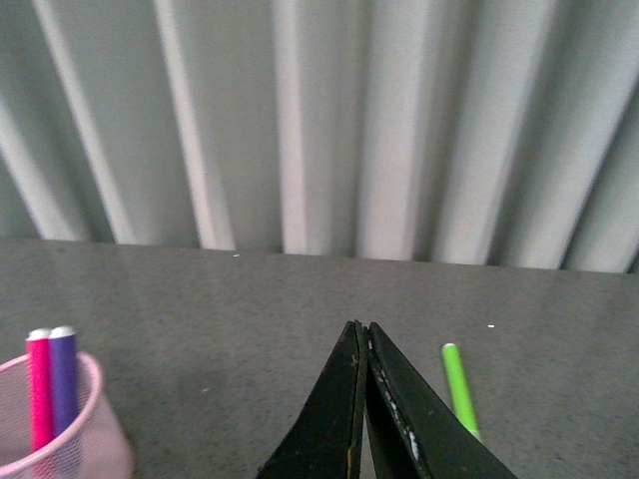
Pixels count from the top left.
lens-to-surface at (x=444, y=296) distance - 50.2 centimetres
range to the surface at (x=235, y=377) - 39.4 centimetres
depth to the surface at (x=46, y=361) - 26.3 centimetres
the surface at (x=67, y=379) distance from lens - 26.6 centimetres
